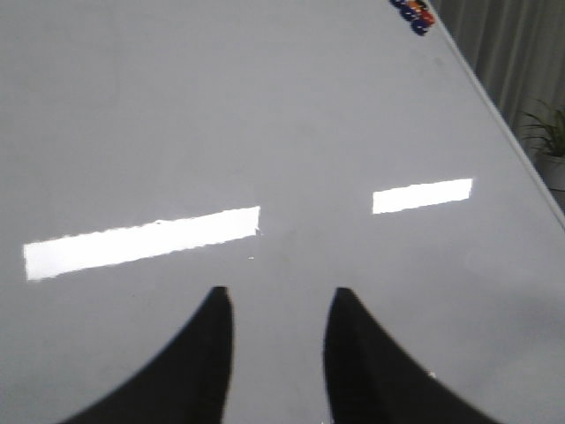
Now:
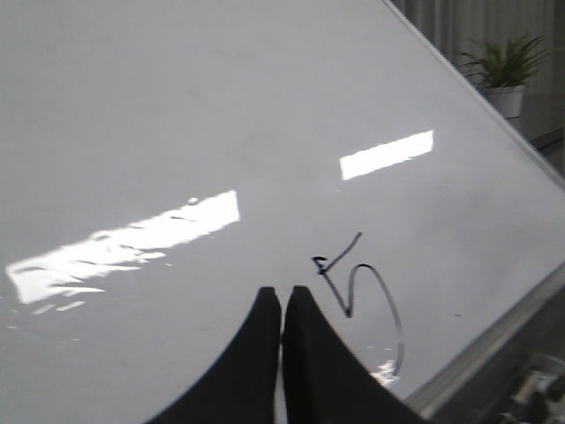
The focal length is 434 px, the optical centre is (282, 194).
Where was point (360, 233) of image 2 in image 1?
hidden
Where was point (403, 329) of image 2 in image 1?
out of view
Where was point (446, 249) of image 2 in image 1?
[491, 399]
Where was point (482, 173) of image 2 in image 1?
[543, 299]
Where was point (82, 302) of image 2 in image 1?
out of view
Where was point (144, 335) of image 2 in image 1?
out of view
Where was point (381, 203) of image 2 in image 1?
[427, 330]
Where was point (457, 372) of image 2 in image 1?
out of view
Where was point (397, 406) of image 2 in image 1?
on the gripper
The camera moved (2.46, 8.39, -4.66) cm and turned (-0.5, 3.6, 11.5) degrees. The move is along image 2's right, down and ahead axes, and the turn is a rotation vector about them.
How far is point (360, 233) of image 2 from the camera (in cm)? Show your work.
Match in image 1: hidden, so can't triangulate
Depth ≈ 41.4 cm
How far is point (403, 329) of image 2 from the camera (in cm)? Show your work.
Match in image 1: out of view, so can't triangulate
Depth ≈ 36.9 cm
